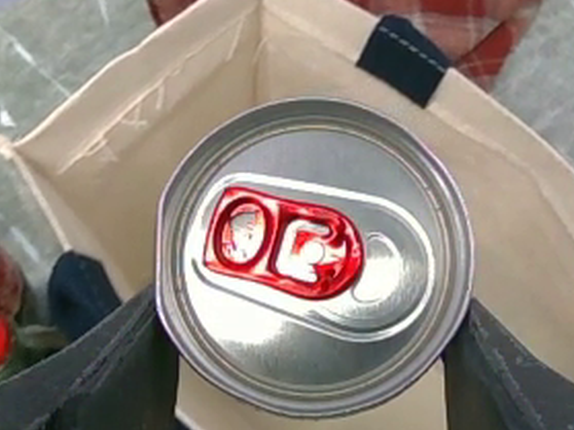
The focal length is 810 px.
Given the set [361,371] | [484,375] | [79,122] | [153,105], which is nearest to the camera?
[484,375]

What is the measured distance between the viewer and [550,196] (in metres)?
0.35

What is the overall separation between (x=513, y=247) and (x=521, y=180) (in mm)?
52

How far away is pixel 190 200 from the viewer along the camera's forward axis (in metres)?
0.13

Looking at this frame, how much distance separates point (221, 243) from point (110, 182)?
0.26 meters

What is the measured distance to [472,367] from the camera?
0.10m

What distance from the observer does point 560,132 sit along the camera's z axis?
62.4 centimetres

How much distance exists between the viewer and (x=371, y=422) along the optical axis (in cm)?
53.4

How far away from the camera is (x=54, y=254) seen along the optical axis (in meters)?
0.57

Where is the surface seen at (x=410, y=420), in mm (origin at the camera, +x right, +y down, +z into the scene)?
(83, 138, 534)

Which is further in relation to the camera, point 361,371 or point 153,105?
point 153,105

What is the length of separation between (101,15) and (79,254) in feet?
1.28

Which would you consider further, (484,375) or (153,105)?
(153,105)

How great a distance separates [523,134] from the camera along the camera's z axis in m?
0.34

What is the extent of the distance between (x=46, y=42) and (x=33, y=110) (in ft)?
0.20

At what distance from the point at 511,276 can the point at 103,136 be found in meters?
0.22

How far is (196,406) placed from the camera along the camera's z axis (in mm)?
314

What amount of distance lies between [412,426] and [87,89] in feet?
1.06

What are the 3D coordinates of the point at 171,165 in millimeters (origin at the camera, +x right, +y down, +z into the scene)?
(-58, -25, 418)

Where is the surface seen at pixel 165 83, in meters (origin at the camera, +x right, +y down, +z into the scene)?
(-0.053, -0.058, 0.361)

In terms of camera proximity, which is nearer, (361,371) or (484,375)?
(484,375)

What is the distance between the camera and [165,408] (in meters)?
0.13

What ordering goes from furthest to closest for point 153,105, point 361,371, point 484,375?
1. point 153,105
2. point 361,371
3. point 484,375
